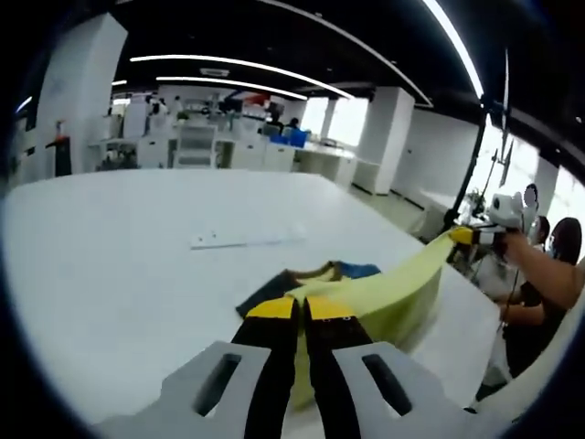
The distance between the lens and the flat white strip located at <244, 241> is 0.43 metres.
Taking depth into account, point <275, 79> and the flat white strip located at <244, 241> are 6.72 metres apart.
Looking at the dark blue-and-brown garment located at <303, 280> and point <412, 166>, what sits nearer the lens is the dark blue-and-brown garment located at <303, 280>.
